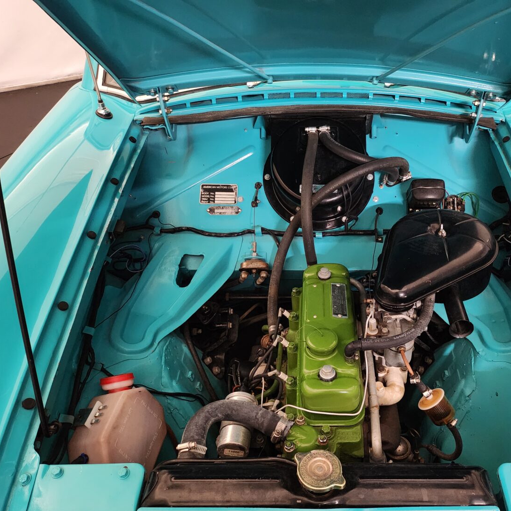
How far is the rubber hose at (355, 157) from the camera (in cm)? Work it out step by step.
Edge pixels: (318, 133), (400, 181)
Real span ~ 21.9 cm
Span in the image = sqrt((400 - 318)**2 + (181 - 133)**2) = 95 px
Focal length ~ 520 px
Distance = focal length * real span / span in the image = 520 * 21.9 / 95 = 119.9 cm
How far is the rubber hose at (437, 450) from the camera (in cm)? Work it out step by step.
Edge pixels: (423, 447), (455, 420)
Real span ~ 7.9 cm
Span in the image = sqrt((455 - 423)**2 + (447 - 420)**2) = 42 px
Distance = focal length * real span / span in the image = 520 * 7.9 / 42 = 97.8 cm
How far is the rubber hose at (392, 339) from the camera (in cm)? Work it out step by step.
Edge pixels: (344, 354), (434, 301)
Real span ~ 19.6 cm
Span in the image = sqrt((434 - 344)**2 + (354 - 301)**2) = 104 px
Distance = focal length * real span / span in the image = 520 * 19.6 / 104 = 98.0 cm
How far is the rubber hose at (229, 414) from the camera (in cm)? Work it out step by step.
Edge pixels: (177, 448), (292, 423)
Real span ~ 19.5 cm
Span in the image = sqrt((292 - 177)**2 + (448 - 423)**2) = 118 px
Distance = focal length * real span / span in the image = 520 * 19.5 / 118 = 85.9 cm
